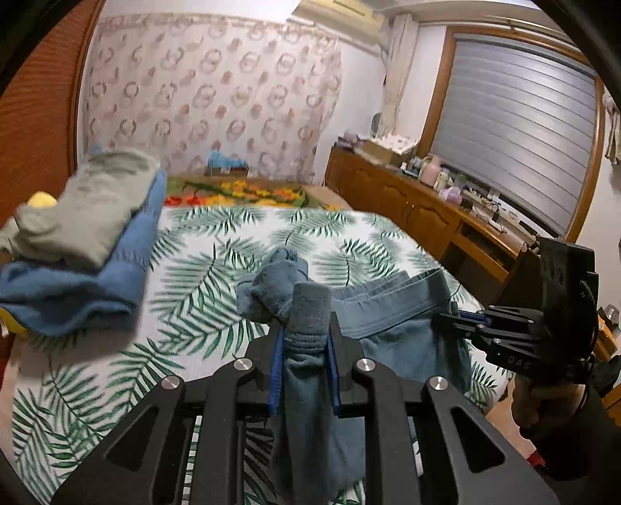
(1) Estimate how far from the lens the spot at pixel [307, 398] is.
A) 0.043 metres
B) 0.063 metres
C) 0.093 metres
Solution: C)
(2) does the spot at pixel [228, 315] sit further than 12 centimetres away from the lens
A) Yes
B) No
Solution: A)
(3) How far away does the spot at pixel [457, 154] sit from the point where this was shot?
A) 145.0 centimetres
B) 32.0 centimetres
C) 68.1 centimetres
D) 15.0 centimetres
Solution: A)
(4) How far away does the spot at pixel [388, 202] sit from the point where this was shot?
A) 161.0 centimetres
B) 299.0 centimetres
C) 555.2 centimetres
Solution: A)
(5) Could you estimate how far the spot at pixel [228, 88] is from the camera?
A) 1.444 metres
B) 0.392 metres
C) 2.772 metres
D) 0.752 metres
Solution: A)
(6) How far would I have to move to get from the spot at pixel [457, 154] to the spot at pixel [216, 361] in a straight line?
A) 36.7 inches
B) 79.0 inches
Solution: B)
